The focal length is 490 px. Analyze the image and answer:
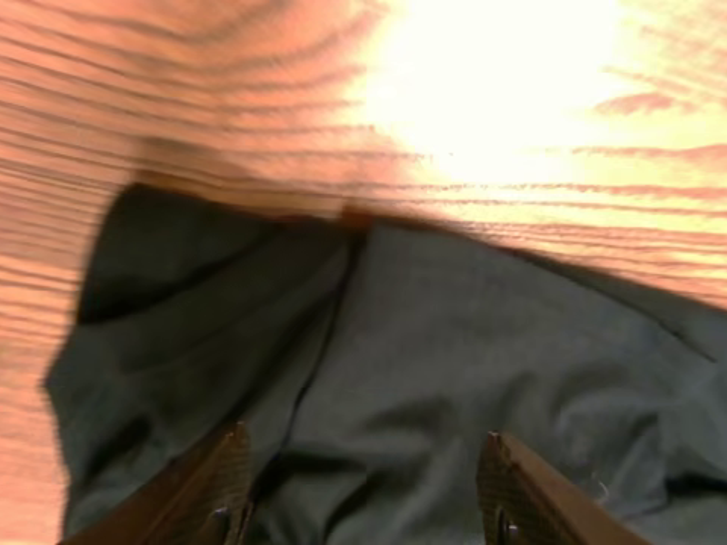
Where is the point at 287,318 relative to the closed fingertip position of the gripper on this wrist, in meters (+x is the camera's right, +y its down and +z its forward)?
(-0.032, -0.014, 0.114)

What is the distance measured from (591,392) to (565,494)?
0.596 feet

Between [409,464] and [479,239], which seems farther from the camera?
[409,464]

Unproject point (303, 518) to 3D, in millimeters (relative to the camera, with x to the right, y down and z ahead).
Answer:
(-29, 119, 238)

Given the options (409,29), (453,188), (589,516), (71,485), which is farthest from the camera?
(71,485)

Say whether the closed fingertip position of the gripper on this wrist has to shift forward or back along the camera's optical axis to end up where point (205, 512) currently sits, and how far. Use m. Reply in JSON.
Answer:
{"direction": "back", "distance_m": 0.022}

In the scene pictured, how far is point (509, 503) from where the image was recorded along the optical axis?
0.254ft

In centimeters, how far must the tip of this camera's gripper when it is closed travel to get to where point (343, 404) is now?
13.1

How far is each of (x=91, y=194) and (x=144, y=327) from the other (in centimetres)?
5.6

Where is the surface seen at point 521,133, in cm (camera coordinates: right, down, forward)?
(6.1, -5.3, 18.9)

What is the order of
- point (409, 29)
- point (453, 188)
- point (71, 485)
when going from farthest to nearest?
point (71, 485) > point (453, 188) > point (409, 29)

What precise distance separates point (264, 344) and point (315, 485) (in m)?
0.077

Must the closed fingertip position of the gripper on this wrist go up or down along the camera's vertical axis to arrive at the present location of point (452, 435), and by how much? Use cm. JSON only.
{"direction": "down", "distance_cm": 4.3}

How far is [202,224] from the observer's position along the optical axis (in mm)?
194

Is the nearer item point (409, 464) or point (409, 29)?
point (409, 29)

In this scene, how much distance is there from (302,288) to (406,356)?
0.183 feet

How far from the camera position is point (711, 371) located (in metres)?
0.229

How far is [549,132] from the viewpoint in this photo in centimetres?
18.9

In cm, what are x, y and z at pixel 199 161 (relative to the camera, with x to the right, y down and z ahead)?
(-6.2, -4.2, 18.7)

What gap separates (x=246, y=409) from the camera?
0.714 feet

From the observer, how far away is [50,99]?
0.176 metres

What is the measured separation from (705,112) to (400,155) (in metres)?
0.120

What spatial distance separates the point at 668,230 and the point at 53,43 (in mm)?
247

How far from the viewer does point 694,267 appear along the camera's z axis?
0.701ft

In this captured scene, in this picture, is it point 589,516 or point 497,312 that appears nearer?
point 589,516

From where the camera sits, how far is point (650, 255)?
21.0cm

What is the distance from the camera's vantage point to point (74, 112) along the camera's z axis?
7.03 inches
